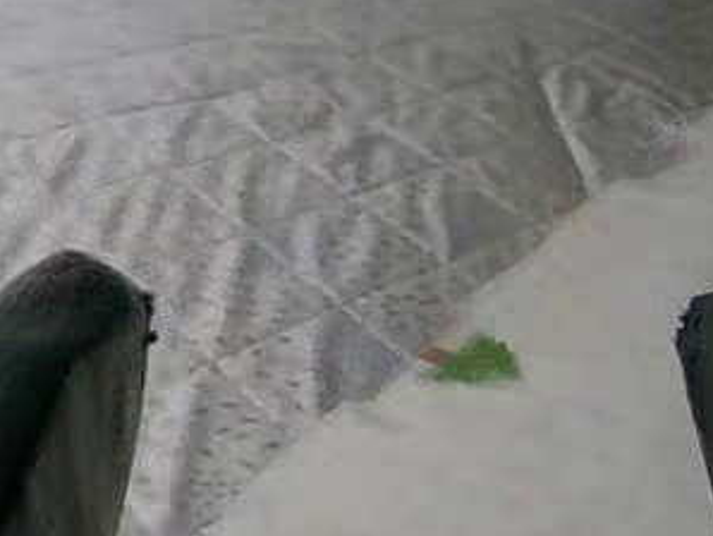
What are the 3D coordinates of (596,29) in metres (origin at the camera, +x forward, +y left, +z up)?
(1.029, -0.253, 0.250)

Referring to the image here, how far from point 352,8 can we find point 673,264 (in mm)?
647

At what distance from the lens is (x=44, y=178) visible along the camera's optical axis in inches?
27.67

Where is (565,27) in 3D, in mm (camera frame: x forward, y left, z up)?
(1027, -220, 252)

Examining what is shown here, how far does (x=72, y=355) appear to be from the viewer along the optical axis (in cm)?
7.7

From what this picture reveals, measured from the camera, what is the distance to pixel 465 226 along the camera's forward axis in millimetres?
717

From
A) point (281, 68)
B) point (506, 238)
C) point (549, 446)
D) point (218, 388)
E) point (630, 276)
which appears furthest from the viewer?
point (281, 68)

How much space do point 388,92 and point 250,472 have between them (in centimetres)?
45.3

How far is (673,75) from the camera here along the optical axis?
964mm

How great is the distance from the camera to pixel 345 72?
88.9 centimetres

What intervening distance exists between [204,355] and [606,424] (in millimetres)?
280

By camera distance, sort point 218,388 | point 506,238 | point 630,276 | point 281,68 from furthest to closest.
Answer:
1. point 281,68
2. point 506,238
3. point 218,388
4. point 630,276

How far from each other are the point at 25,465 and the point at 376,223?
0.643m

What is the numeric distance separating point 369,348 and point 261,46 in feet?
1.373

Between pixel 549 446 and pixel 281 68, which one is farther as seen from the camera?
pixel 281 68

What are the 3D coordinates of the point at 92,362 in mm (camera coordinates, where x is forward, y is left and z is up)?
(82, 22, -8)

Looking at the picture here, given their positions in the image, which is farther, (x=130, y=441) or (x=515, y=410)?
(x=515, y=410)

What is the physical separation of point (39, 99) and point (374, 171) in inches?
11.14

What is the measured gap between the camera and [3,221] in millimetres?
656

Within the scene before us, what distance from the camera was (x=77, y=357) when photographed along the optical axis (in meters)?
0.078

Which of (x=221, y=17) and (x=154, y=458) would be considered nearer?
(x=154, y=458)

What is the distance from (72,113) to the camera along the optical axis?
2.551 ft

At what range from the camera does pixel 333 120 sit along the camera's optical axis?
2.686 feet
